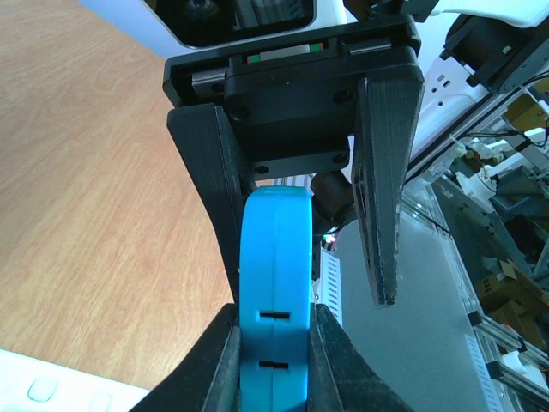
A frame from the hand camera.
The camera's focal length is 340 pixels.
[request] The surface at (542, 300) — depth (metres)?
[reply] 2.551 metres
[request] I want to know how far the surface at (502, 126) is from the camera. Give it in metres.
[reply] 0.750 metres
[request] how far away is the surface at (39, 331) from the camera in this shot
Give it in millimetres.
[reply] 292 millimetres
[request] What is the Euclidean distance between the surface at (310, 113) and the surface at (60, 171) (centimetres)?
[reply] 37.9 centimetres
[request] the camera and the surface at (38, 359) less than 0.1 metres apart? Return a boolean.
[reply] False
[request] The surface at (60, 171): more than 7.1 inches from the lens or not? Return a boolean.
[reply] True
